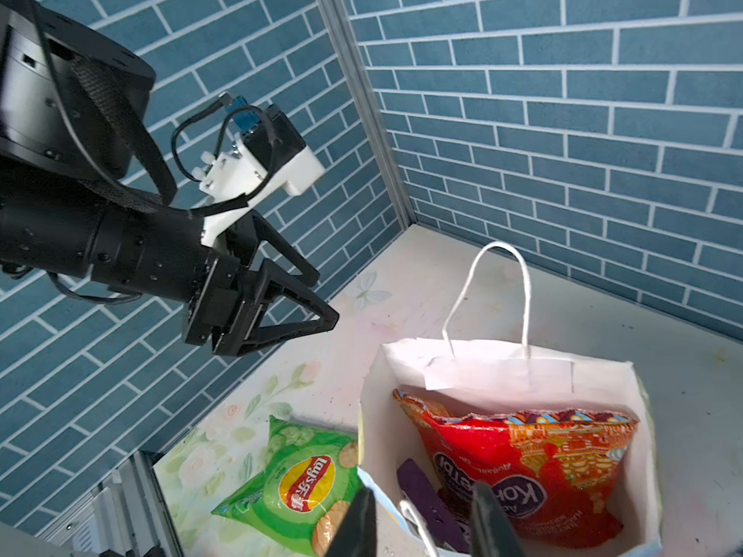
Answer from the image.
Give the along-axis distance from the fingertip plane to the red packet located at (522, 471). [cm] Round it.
18
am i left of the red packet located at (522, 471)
yes
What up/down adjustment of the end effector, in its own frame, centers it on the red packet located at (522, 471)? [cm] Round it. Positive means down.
22
